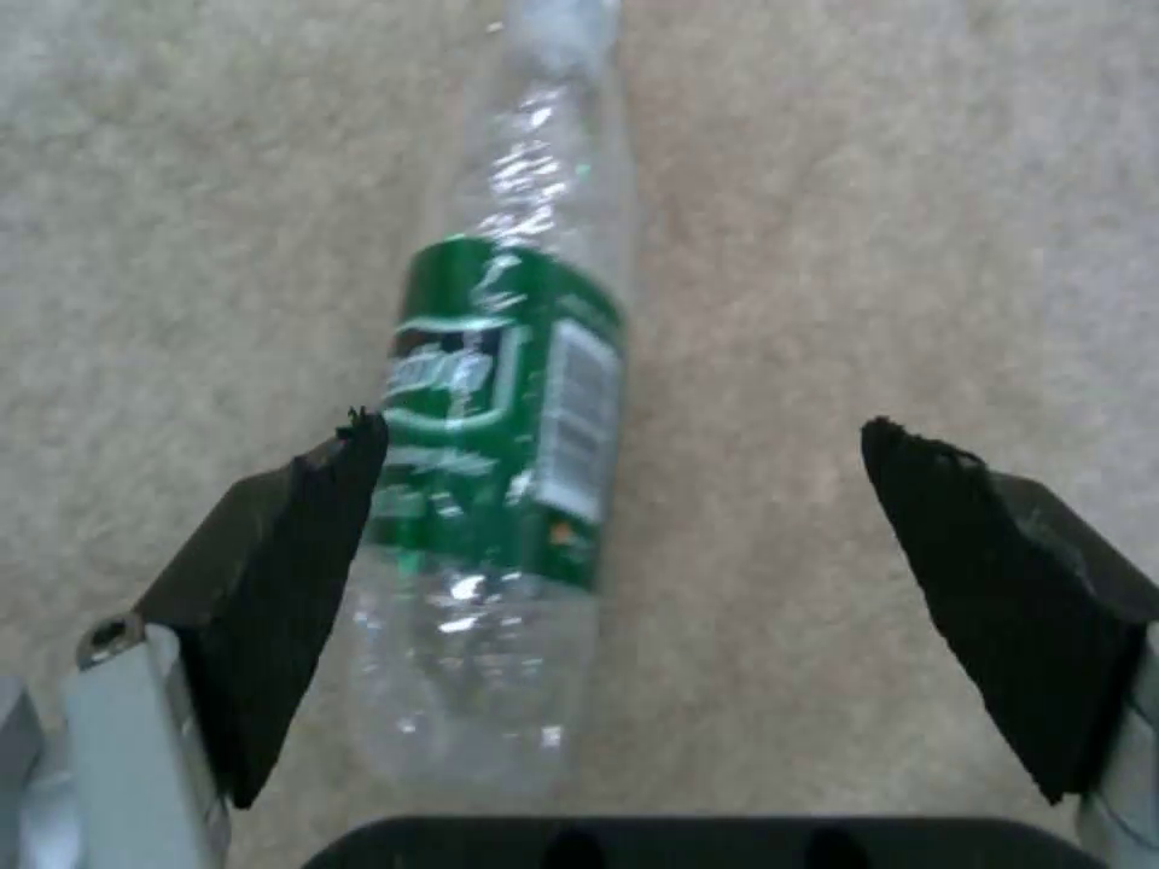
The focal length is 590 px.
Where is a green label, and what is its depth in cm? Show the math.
Position in the image: (501, 402)
Edge pixels: (385, 395), (617, 427)
Span in the image = sqrt((617 - 385)^2 + (427 - 395)^2) = 234 px
True span: about 5.9 cm
Distance = focal length * true span / span in the image = 590 * 5.9 / 234 = 14.9 cm
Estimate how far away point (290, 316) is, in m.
0.174
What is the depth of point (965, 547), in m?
0.096
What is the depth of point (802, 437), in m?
0.209
